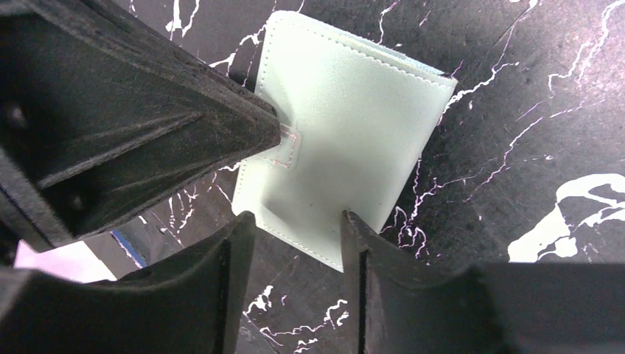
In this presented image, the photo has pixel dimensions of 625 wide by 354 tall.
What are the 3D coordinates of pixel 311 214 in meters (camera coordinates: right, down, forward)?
(-0.001, 0.016, 0.153)

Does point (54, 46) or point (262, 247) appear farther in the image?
point (262, 247)

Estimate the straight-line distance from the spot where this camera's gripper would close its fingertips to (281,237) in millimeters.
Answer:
24

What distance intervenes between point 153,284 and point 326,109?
0.292 ft

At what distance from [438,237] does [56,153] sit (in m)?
0.14

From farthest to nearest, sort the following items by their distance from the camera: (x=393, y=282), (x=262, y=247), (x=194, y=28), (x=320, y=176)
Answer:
(x=262, y=247) > (x=194, y=28) > (x=320, y=176) > (x=393, y=282)

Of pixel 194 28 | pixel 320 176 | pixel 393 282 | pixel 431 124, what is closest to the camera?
pixel 393 282

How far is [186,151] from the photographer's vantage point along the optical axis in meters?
0.11

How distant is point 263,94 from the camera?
0.14m

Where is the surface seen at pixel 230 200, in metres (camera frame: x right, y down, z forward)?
(-0.053, 0.013, 0.204)

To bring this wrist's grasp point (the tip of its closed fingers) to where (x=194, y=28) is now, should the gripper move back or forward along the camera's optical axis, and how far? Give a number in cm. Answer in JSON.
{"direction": "forward", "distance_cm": 2.5}

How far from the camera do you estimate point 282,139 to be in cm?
14.3

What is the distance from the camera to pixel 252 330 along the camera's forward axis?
23.6 cm

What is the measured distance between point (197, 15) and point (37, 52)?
0.11 m

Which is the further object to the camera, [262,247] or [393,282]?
[262,247]

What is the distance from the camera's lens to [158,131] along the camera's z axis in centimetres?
9.7

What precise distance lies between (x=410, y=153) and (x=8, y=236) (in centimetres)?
12.5

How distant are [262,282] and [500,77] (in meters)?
0.18

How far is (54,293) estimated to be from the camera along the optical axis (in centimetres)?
3.7

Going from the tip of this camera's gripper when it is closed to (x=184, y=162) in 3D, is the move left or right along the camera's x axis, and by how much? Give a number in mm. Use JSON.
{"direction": "left", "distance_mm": 37}

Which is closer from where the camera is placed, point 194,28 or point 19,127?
point 19,127

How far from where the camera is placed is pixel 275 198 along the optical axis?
0.16 m

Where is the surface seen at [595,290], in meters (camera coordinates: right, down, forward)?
(0.029, 0.011, 0.032)

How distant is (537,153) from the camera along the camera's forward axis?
0.12 metres

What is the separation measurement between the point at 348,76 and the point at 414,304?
0.09 metres

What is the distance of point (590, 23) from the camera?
9.9 cm

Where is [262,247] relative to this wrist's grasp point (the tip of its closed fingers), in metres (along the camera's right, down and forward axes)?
(-0.025, 0.025, 0.054)
